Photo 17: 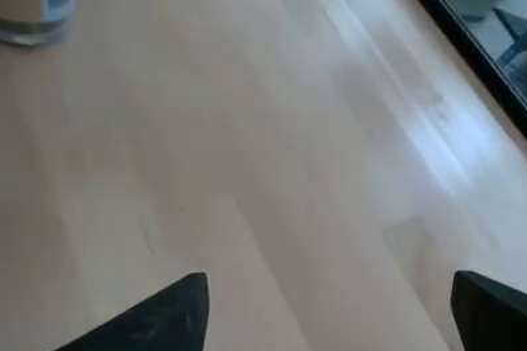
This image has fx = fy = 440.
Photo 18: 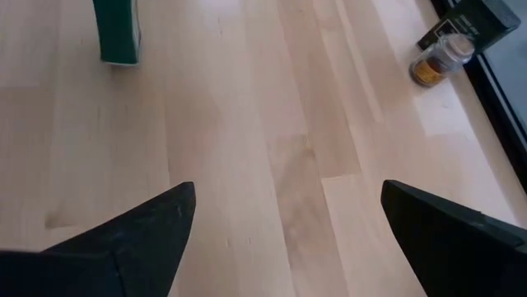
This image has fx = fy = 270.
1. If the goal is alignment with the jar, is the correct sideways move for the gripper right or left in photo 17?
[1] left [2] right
1
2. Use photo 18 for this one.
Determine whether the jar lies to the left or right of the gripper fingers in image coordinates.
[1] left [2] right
2
